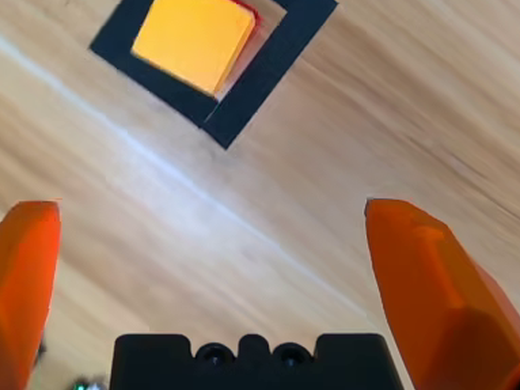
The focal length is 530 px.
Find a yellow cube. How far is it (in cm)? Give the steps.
Position in the image: (194, 34)
Opposite edges: (150, 9), (237, 56)
Size in the image = sqrt((237 - 150)^2 + (56 - 9)^2) = 99 px
Real size: about 4.3 cm
Distance from the camera = focal length * real size / size in the image = 530 * 4.3 / 99 = 23.0 cm
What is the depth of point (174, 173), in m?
0.320
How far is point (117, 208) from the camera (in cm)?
32.9
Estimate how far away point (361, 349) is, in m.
0.080
